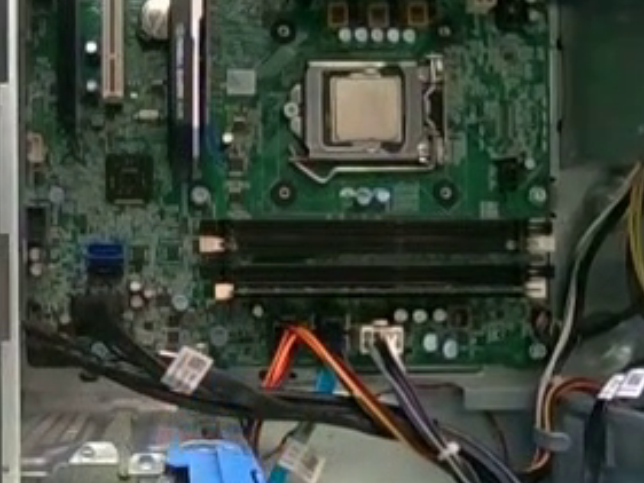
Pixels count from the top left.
How far back from the lens is the spot at x=592, y=129? Answer in inches. 16.8 inches
Is the gap between the camera and the spot at x=211, y=161 smaller than 20 inches? True or false? true
From the camera, how far is the spot at x=184, y=191? Answer in inches. 16.3 inches
How much farther than the spot at x=260, y=429 is the spot at x=578, y=74 from the camera? Answer in inches. 2.9 inches
Please estimate how far the spot at x=592, y=129 lies from the spot at x=211, y=161. Answer in inches. 6.7 inches
